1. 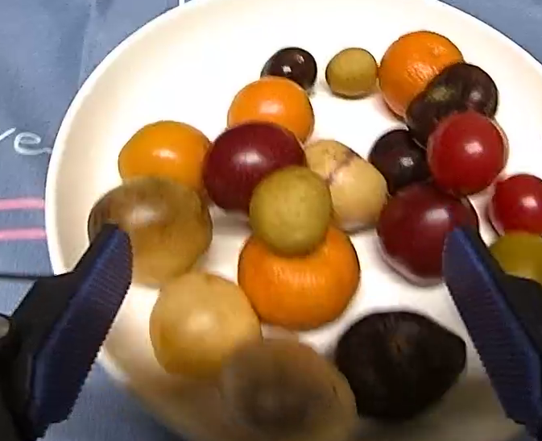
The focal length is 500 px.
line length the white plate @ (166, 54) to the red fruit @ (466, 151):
157 mm.
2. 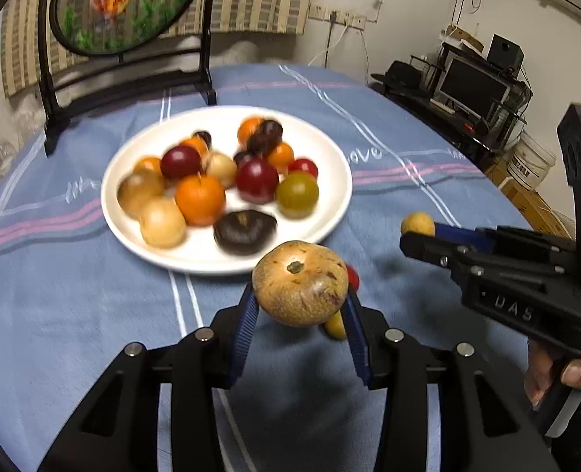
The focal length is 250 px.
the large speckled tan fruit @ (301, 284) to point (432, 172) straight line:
315 mm.
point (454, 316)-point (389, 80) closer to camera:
Point (454, 316).
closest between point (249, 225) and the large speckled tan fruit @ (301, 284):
The large speckled tan fruit @ (301, 284).
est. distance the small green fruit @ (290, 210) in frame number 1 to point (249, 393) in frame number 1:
59 mm.
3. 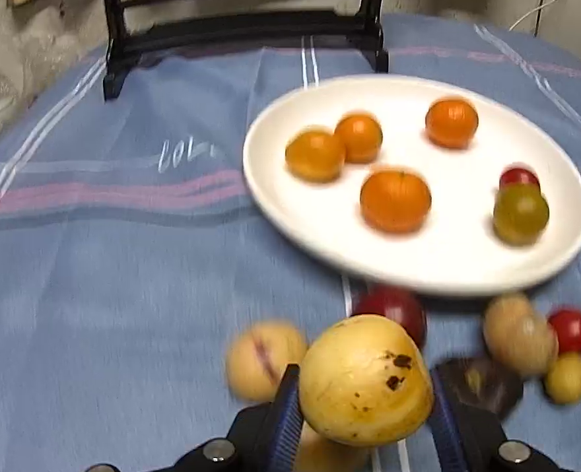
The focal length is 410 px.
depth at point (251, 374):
163 mm.
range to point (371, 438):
93 mm.
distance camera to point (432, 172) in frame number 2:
309 mm.
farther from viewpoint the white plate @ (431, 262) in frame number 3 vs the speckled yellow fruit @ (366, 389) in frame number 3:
The white plate.
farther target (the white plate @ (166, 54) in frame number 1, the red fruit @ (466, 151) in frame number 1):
The white plate.
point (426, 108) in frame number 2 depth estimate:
923 mm.
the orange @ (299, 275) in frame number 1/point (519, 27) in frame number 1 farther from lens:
Point (519, 27) in frame number 1.
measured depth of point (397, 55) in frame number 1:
222 mm.
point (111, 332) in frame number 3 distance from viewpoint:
209 mm.
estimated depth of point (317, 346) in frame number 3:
105 mm.
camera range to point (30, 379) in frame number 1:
73 mm.
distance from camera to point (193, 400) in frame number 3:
181 mm.
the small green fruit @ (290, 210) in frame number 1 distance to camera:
156 mm.
